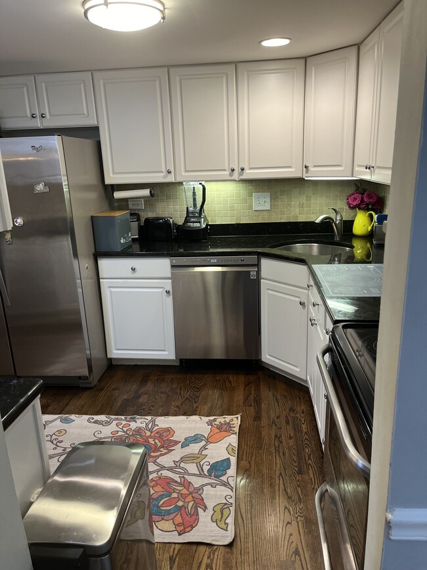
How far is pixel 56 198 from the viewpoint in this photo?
2648 mm

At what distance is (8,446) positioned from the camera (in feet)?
3.66

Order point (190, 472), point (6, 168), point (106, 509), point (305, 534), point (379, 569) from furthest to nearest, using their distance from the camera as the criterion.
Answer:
point (6, 168) → point (190, 472) → point (305, 534) → point (106, 509) → point (379, 569)

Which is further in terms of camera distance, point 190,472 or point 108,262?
point 108,262

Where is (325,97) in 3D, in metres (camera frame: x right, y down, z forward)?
(0.73, -1.21, 2.78)

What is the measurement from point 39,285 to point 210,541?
1.88 meters

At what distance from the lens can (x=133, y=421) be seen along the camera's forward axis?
8.55 feet

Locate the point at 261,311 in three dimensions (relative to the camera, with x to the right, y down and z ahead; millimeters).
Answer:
(337, 188, 2998)

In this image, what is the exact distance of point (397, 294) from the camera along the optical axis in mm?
666

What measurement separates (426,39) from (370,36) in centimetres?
218

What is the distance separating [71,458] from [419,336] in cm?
115

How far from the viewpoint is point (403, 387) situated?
672 mm

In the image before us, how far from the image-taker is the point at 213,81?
290cm

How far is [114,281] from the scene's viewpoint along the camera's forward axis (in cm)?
309

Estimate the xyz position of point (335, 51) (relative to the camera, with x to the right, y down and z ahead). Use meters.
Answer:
(0.75, -1.44, 2.65)

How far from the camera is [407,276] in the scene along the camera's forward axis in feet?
2.05

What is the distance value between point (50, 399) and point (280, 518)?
1787mm

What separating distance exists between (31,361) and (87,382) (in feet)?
1.36

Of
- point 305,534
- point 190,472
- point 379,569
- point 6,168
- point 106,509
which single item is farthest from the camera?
point 6,168

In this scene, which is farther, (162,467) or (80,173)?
(80,173)

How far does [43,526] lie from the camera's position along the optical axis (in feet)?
3.60

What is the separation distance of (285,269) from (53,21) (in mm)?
1800
